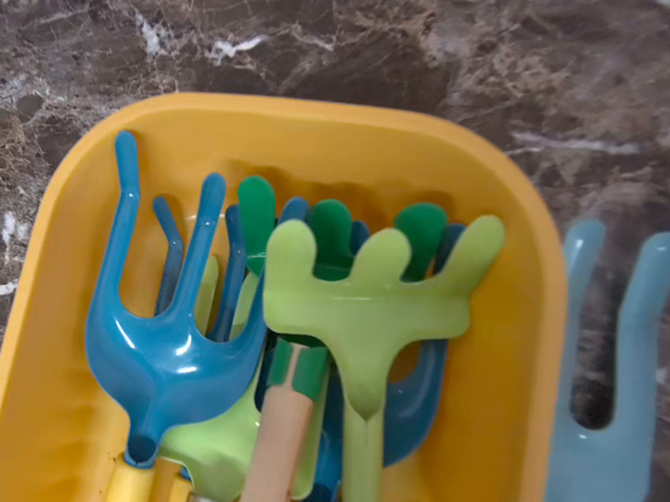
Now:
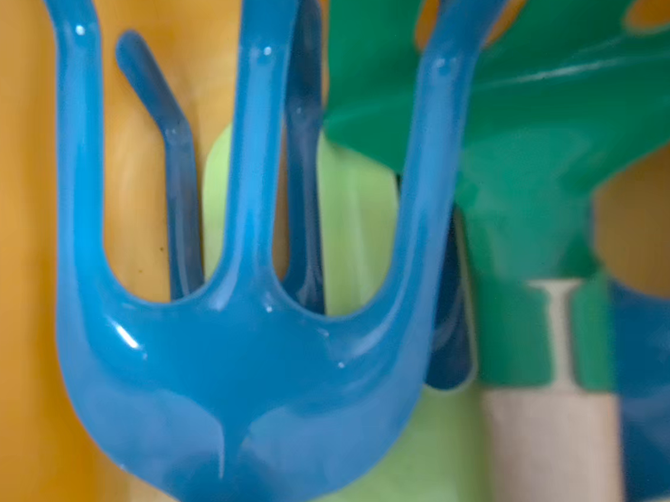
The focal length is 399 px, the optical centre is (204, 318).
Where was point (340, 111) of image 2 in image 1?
[243, 256]
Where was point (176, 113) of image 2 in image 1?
[177, 234]
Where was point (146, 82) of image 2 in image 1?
[162, 219]
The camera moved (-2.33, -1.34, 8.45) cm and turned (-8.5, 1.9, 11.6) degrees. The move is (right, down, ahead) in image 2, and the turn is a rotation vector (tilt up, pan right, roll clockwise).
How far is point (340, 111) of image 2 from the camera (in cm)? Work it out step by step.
In image 1: (243, 256)
Lens distortion: small, but non-square pixels can throw off triangulation
Depth ≈ 7.8 cm
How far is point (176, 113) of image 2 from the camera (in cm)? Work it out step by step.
In image 1: (177, 234)
Lens distortion: small, but non-square pixels can throw off triangulation
Depth ≈ 10.1 cm
